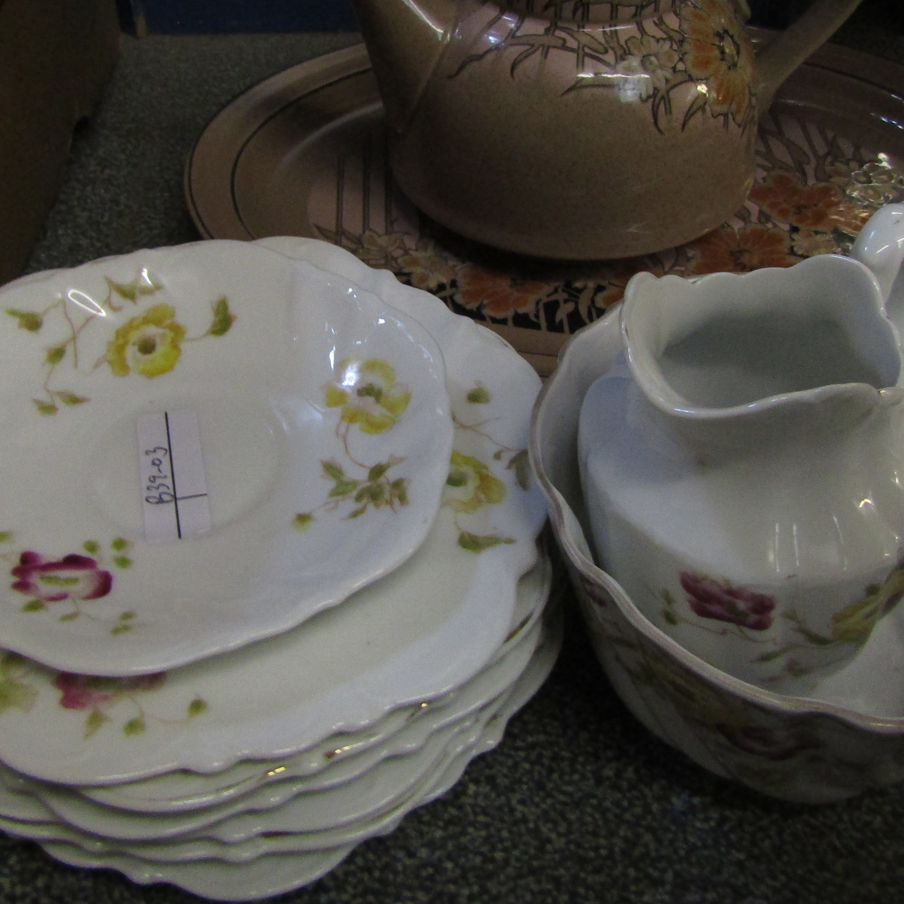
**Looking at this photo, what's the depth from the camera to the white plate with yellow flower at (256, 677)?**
15.2 in or so.

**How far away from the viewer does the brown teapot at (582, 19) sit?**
About 20.4 in from the camera.

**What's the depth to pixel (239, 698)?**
15.0 in from the camera.

